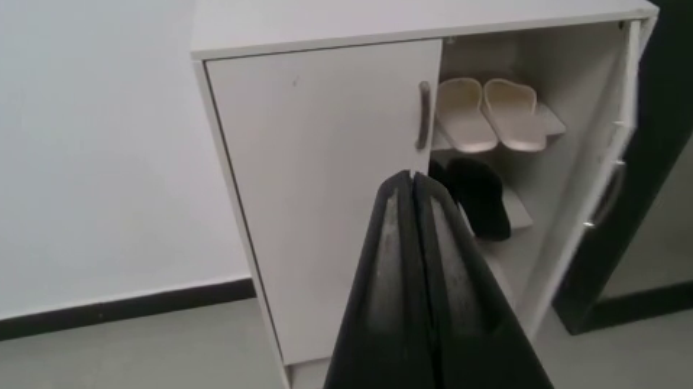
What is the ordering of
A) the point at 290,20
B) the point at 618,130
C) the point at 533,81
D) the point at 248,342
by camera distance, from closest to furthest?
the point at 290,20 → the point at 618,130 → the point at 533,81 → the point at 248,342

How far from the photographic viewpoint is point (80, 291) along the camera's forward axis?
94.4 cm

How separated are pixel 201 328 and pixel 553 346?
2.421 ft

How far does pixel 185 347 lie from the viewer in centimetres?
96.7

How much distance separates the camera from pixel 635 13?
0.457 m

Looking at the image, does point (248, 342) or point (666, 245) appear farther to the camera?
point (248, 342)

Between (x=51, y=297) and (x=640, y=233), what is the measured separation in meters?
1.078

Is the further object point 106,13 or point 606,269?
point 606,269

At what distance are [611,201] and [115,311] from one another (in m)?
0.966

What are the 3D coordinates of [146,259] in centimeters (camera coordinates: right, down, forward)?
(-38.0, 12.5, 91.9)

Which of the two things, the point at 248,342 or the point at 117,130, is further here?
the point at 248,342

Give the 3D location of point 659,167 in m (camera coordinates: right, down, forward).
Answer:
(0.443, -0.039, 0.643)

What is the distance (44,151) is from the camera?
0.724 metres

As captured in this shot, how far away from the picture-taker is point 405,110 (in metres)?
0.484

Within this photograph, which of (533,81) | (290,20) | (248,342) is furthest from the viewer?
(248,342)

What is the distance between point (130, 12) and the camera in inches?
24.35

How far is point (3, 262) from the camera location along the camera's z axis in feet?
2.818

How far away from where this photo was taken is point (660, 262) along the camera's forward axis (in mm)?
831

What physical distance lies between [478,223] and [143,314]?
0.720 meters

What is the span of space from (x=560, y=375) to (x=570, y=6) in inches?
29.26

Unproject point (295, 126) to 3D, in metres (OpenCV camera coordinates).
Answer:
(-0.049, -0.066, 0.466)

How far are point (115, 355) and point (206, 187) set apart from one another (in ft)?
1.400

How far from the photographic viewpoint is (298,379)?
35.18 inches
